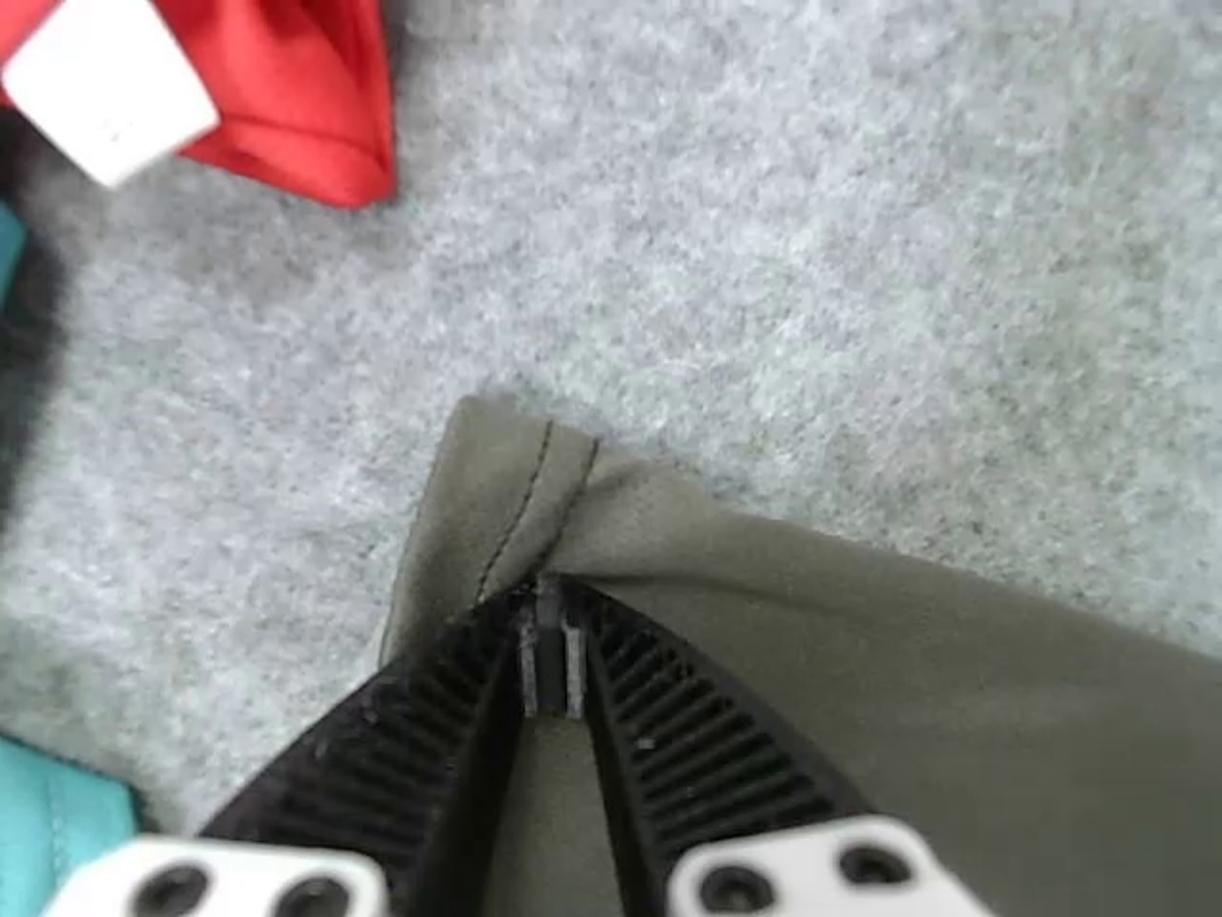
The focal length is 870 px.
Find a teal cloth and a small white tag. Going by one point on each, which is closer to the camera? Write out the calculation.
Teal cloth: pixel (65, 812), depth ≈ 11.6 cm
Small white tag: pixel (104, 81), depth ≈ 8.6 cm
Comparison: 8.6 < 11.6
Closer: small white tag
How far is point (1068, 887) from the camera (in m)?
0.12
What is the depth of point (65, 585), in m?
0.12
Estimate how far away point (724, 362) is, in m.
0.12
